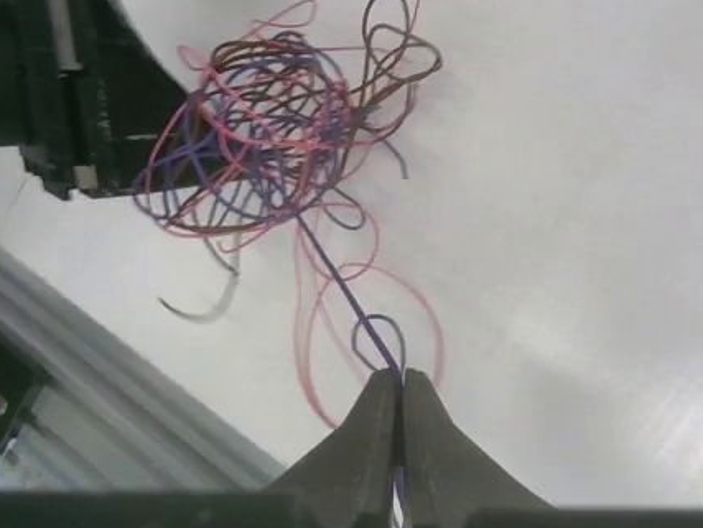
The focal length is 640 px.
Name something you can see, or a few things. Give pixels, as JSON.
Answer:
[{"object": "purple wire", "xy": [335, 278]}]

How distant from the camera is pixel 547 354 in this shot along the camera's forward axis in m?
0.328

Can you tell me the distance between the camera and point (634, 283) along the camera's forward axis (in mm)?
317

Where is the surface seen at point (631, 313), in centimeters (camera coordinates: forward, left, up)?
(31.6, -14.2, -2.4)

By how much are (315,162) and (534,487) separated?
221 millimetres

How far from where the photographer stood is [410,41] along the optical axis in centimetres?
38.4

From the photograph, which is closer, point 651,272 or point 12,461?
point 651,272

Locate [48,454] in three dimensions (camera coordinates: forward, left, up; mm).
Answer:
(436, 201, -127)

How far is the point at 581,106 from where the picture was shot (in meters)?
0.342

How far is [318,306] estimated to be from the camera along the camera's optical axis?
1.240 ft

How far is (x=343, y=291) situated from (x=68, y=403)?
0.683 feet

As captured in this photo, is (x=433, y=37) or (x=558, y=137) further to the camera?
(x=433, y=37)

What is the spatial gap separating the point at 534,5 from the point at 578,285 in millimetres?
159

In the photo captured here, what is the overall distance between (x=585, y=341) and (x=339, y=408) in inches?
5.54

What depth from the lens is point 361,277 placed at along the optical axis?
371 millimetres

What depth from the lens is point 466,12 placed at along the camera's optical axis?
375 mm

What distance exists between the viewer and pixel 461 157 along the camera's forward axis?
1.183 feet

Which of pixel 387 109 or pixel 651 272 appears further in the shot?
pixel 387 109
